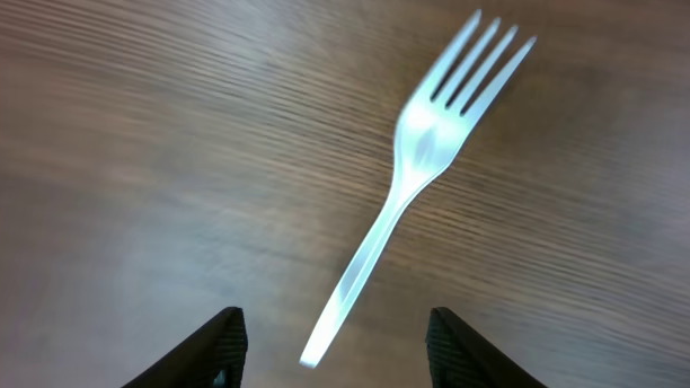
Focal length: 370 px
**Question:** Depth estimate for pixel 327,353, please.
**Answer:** 7.2 in or so.

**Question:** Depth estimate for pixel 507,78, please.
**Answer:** 5.4 in or so.

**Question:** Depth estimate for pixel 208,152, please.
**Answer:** 6.1 in or so.

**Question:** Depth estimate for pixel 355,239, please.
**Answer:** 6.4 in or so.

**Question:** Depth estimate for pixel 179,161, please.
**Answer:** 6.2 in or so.

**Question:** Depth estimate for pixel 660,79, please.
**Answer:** 5.3 in or so.

